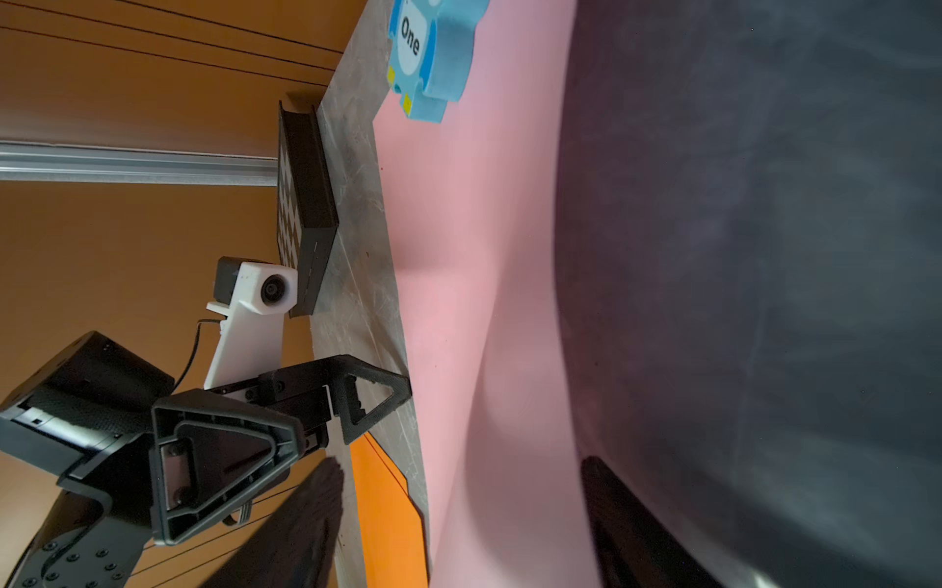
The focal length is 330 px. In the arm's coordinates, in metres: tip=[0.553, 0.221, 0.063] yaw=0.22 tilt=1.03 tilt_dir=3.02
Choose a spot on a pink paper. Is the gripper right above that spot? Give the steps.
Pink paper: pixel (466, 172)
Where the gripper would land: (573, 423)
Gap right in the picture ≈ -0.067 m
Gap up in the picture ≈ 0.090 m
Picture right, in the arm's axes = (cos(yaw), sin(yaw)) = (cos(0.22), sin(0.22)) = (0.976, 0.218)
Picture up, in the arm's axes = (-sin(yaw), cos(yaw)) = (-0.218, 0.976)
Move = gap right * picture right + gap up * picture up = -0.067 * (0.976, 0.218) + 0.090 * (-0.218, 0.976) = (-0.085, 0.073) m
Target = tip + move = (0.553, 0.221) + (-0.085, 0.073) = (0.468, 0.294) m
Length of the move = sqrt((-0.085)^2 + 0.073^2) = 0.112 m
Lined up (within 0.02 m)? 0.112 >= 0.02, so no
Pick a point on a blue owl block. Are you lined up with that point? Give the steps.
Blue owl block: pixel (430, 25)
Where the gripper would land: (573, 423)
Gap right in the picture ≈ -0.066 m
Gap up in the picture ≈ 0.144 m
Picture right, in the arm's axes = (cos(yaw), sin(yaw)) = (cos(0.22), sin(0.22)) = (0.976, 0.218)
Picture up, in the arm's axes = (-sin(yaw), cos(yaw)) = (-0.218, 0.976)
Move = gap right * picture right + gap up * picture up = -0.066 * (0.976, 0.218) + 0.144 * (-0.218, 0.976) = (-0.096, 0.126) m
Target = tip + move = (0.553, 0.221) + (-0.096, 0.126) = (0.457, 0.347) m
Length of the move = sqrt((-0.096)^2 + 0.126^2) = 0.158 m
Lined up (within 0.02 m)? 0.158 >= 0.02, so no
